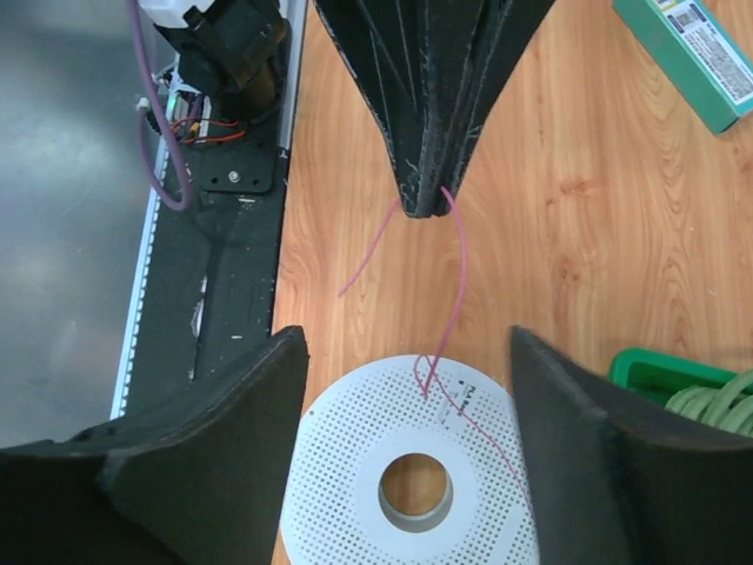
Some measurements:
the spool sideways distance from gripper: left 2.3 centimeters
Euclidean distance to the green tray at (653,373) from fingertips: 33.8 centimeters
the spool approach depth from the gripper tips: 7.8 centimeters
